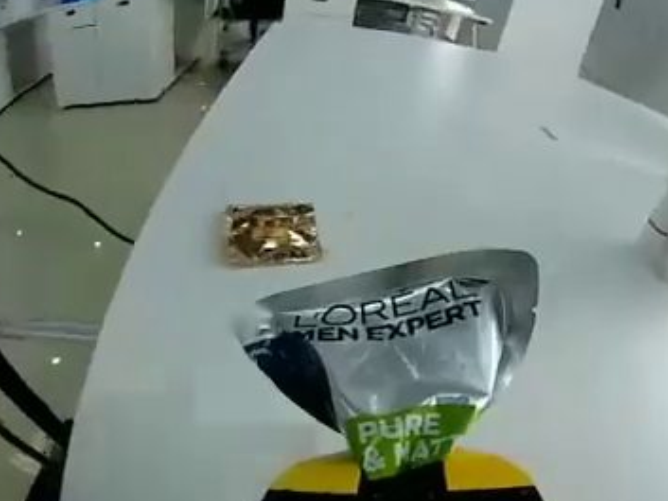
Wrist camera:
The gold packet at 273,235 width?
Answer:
6.1 cm
